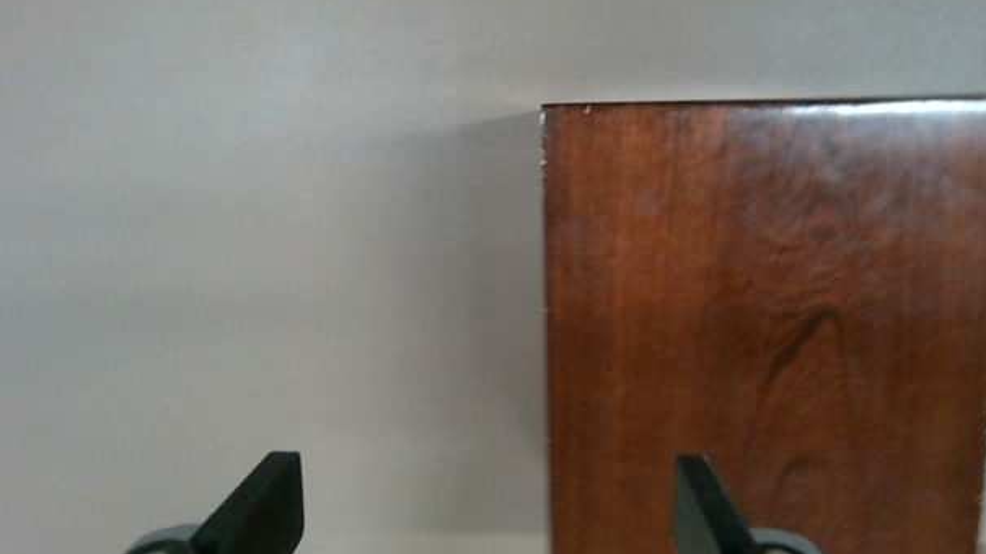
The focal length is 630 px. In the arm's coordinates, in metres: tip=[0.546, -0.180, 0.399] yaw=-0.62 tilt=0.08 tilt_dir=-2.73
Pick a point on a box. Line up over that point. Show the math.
Box: at (784, 356)
Where the gripper would land: (534, 245)
Gap right in the picture: about 0.147 m
Gap up in the picture: about -0.032 m
Picture right, in the arm's axes = (cos(yaw), sin(yaw)) = (cos(-0.62), sin(-0.62)) = (0.814, -0.581)
Picture up, in the arm's axes = (-sin(yaw), cos(yaw)) = (0.581, 0.814)
Move = gap right * picture right + gap up * picture up = 0.147 * (0.814, -0.581) + (-0.032) * (0.581, 0.814) = (0.101, -0.111) m
Goal = tip + move = (0.546, -0.180) + (0.101, -0.111) = (0.647, -0.291) m
Distance to move = sqrt(0.101^2 + (-0.111)^2) = 0.150 m
Lined up to begin with (within 0.02 m)? 0.150 >= 0.02, so no
